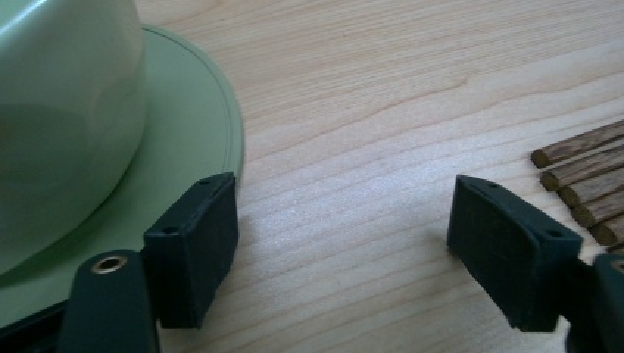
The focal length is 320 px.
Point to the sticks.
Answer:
(582, 177)

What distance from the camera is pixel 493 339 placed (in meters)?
0.130

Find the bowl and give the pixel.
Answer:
[59,111]
